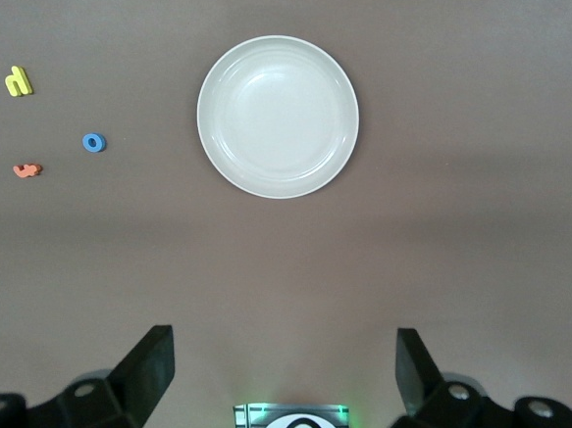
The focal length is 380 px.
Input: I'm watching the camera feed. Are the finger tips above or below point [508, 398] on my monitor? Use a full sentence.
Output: The finger tips appear above point [508, 398] in the photo.
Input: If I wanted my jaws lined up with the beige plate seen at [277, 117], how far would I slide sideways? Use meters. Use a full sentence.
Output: To be in line with the beige plate, the fingertips should slide 0.032 meters left.
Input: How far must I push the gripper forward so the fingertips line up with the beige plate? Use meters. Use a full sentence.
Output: The along-axis distance from the fingertips to the beige plate works out to 0.336 meters.
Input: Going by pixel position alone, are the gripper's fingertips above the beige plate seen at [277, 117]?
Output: No.
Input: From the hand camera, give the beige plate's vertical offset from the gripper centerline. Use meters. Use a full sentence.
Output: Aligning the fingers with the beige plate, as seen in the wrist camera, takes a vertical move of 0.125 meters up.
